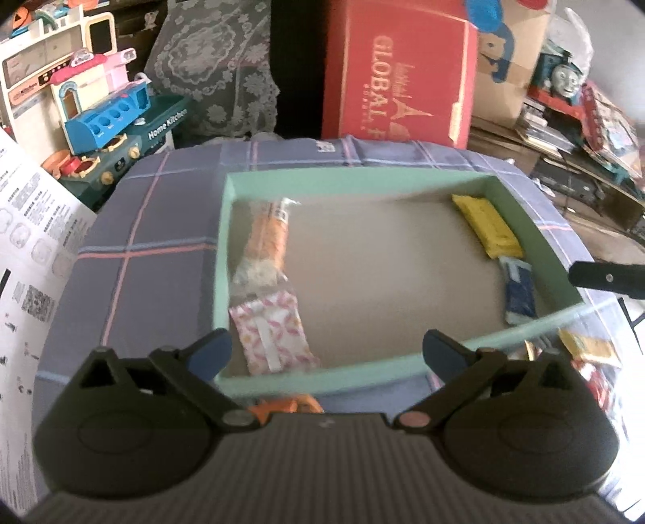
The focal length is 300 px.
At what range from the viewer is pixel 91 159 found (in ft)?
1.674

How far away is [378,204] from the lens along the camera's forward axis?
387 millimetres

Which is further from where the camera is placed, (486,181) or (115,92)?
(115,92)

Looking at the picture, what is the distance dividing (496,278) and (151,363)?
0.359 metres

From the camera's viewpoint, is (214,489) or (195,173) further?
(195,173)

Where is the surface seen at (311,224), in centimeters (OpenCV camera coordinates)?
(-1.7, -4.0, 35.0)

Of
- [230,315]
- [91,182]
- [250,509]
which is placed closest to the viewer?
[250,509]

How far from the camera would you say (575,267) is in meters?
0.161

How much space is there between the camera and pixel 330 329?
268 millimetres

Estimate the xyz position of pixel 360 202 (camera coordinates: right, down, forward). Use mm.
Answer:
(45, -72, 384)

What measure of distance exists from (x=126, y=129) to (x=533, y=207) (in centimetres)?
96.4

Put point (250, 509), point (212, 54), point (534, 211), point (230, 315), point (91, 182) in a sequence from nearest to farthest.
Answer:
point (250, 509)
point (230, 315)
point (534, 211)
point (91, 182)
point (212, 54)

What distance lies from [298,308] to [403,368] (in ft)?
0.373

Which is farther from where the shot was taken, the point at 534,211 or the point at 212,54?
the point at 212,54

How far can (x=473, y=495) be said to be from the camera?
35 mm

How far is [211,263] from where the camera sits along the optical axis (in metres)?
0.307

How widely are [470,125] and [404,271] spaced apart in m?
0.578

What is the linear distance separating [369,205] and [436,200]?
10.6 centimetres

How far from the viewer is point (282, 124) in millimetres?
851

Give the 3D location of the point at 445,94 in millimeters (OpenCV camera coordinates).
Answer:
(264, -361, 552)

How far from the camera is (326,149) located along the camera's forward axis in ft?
1.556

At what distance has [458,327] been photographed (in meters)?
0.277

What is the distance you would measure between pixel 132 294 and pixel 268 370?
17.4 centimetres
